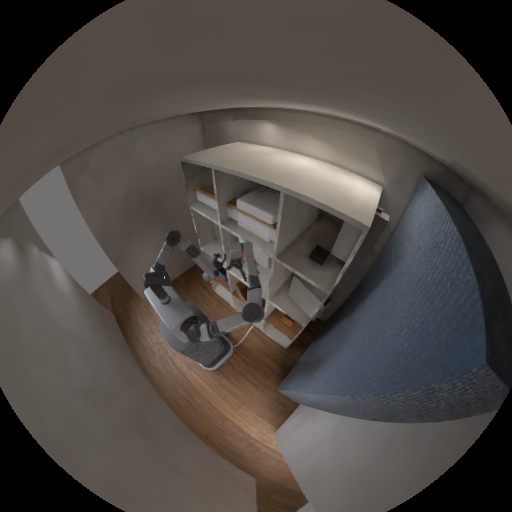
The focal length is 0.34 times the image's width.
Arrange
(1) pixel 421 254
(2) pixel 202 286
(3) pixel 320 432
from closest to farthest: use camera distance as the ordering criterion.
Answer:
(1) pixel 421 254 → (3) pixel 320 432 → (2) pixel 202 286

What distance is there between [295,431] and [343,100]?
6.592 feet

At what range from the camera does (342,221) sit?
4.171 ft

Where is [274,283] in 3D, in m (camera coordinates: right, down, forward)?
(0.148, 0.219, 1.365)

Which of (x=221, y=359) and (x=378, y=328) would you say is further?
(x=221, y=359)

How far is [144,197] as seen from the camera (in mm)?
1641

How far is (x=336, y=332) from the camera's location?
3.710 feet

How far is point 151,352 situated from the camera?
1852mm

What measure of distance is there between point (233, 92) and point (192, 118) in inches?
77.47

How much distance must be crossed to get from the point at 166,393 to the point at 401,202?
308.0 cm

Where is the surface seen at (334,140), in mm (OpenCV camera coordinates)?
(557, -820, 951)

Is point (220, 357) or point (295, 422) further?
point (220, 357)

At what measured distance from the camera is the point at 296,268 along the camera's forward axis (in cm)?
101.6

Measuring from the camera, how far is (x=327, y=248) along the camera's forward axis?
1139 millimetres

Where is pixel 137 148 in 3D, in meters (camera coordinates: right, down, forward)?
(-1.227, -1.113, 1.253)

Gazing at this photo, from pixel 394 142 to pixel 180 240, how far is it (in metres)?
1.54

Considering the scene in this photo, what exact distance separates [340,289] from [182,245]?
1.63 metres

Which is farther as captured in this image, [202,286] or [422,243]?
[202,286]

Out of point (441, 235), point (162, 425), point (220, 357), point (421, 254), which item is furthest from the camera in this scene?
point (220, 357)

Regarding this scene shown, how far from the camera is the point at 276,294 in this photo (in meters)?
1.52

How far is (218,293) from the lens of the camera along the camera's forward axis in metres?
2.52

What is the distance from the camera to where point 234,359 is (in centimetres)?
191.8

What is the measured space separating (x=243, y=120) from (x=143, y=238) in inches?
71.00
